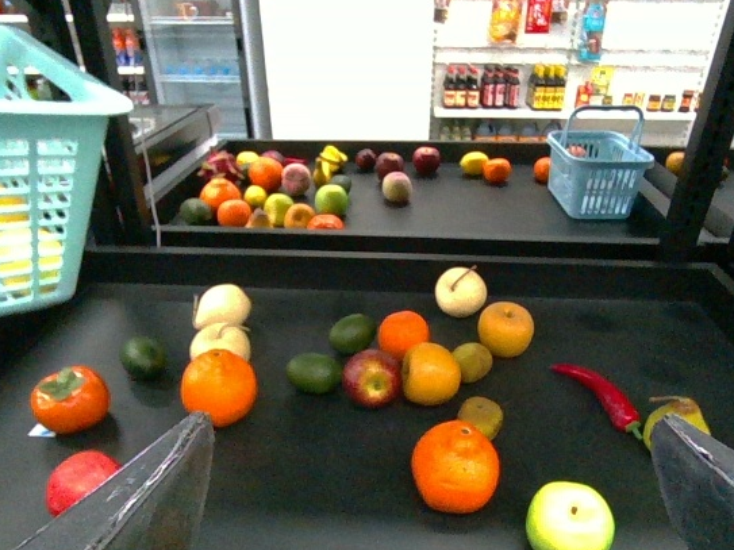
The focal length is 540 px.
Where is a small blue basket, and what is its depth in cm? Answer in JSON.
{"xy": [599, 172], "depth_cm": 138.1}
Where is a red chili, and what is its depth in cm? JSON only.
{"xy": [600, 395], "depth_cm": 76.2}
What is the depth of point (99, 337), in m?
0.89
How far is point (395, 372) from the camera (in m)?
0.73
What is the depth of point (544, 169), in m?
1.73
